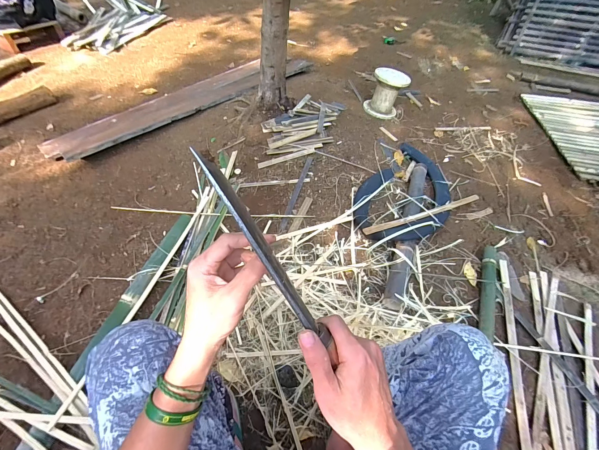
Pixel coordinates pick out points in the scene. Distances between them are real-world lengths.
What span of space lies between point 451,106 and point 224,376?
201.3 centimetres

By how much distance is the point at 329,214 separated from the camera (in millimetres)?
1104

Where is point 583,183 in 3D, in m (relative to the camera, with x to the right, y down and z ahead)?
(1.452, -0.212, 1.429)

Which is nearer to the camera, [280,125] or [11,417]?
[11,417]

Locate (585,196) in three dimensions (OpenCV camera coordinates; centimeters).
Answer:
(141.7, -14.3, 138.1)

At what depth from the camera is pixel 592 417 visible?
0.75m

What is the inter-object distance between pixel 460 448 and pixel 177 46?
8.636 ft

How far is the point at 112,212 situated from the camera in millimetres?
1056

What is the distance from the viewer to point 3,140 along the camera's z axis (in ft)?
4.18

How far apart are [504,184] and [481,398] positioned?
1318 millimetres

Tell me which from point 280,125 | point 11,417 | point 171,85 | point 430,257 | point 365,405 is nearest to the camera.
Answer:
point 365,405

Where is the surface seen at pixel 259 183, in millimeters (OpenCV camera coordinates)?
(-166, -173, 1154)

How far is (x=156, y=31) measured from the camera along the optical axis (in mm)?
2206

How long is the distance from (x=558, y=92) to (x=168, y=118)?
2.67 m

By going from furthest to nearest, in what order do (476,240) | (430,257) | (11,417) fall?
(476,240) → (430,257) → (11,417)

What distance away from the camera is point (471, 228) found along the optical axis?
116.2 centimetres

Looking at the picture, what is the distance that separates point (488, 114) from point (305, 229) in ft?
5.21

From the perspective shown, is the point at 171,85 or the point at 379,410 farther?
the point at 171,85

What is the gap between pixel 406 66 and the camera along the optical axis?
88.09 inches

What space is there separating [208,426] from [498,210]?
1.36 metres

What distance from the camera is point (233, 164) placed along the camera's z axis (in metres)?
1.20

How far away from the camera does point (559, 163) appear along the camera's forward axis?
1514mm

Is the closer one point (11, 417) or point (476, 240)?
point (11, 417)
